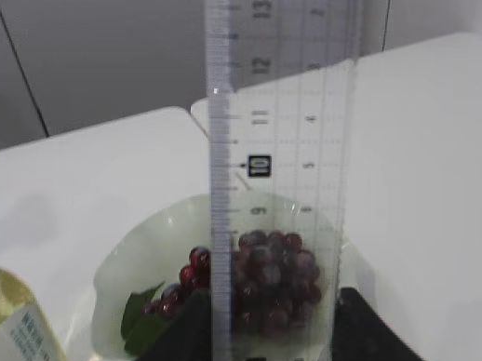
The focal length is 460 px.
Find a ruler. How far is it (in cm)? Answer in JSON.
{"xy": [281, 56], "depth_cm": 9.2}
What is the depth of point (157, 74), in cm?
100.4
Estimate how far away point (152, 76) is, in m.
1.00
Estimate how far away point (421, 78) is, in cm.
77.1
